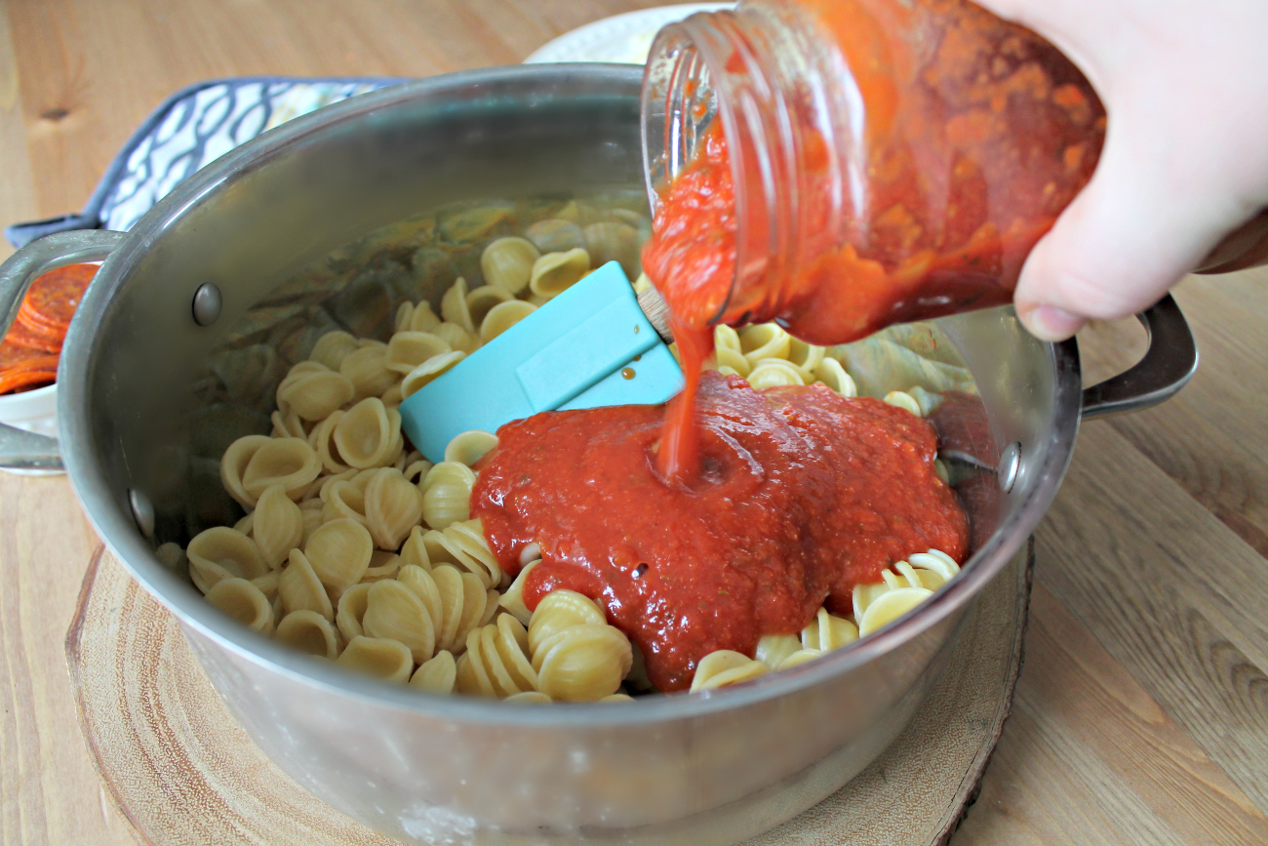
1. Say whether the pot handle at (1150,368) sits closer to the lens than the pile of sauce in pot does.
Yes
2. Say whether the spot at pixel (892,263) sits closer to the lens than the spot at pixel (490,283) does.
Yes
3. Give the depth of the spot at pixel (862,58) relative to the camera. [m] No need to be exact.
That's 0.24 m.
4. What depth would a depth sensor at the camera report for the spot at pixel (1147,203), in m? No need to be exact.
Roughly 0.22 m.
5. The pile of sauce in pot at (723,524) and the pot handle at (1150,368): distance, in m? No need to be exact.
That's roughly 0.11 m.
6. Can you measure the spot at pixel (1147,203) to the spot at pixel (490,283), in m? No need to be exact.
Around 0.25 m, point to point.
